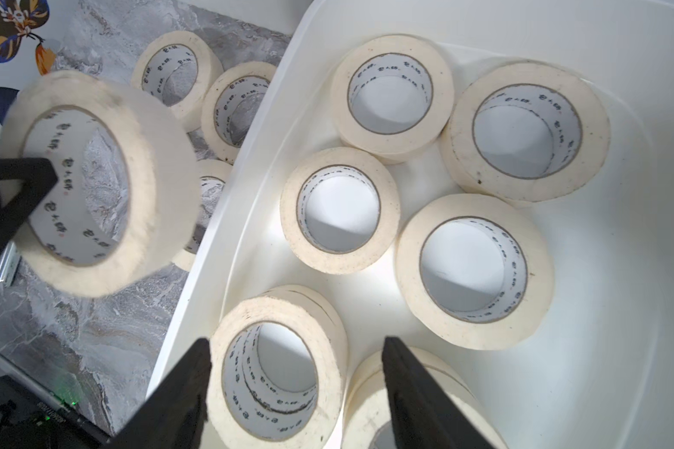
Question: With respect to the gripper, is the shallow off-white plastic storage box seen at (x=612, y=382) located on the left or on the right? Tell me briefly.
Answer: My answer: right.

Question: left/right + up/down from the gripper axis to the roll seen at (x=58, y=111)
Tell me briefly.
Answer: It needs 5.7in left and 2.0in up.

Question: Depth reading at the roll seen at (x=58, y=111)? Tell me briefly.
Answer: About 6.8in from the camera.

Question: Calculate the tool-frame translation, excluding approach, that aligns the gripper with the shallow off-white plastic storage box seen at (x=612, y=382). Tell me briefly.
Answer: Move 9.2in right and 5.1in down.

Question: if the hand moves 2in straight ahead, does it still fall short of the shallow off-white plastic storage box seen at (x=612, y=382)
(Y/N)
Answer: Y

